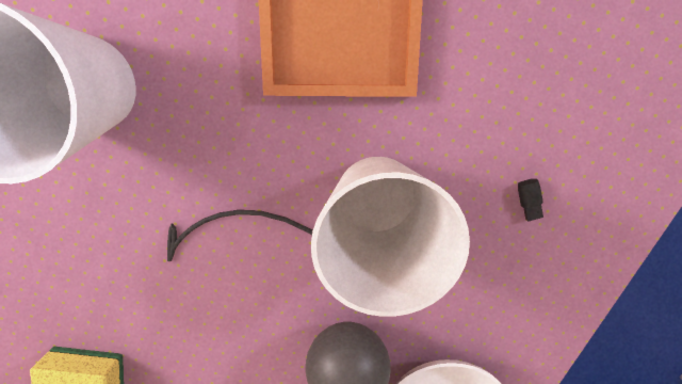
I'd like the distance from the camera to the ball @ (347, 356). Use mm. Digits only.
299
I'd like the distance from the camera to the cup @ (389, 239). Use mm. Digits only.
310
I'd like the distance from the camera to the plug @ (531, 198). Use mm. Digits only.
308
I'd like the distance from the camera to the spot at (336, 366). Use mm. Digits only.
297
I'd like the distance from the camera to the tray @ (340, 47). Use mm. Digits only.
282
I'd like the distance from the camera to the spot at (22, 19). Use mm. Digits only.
194
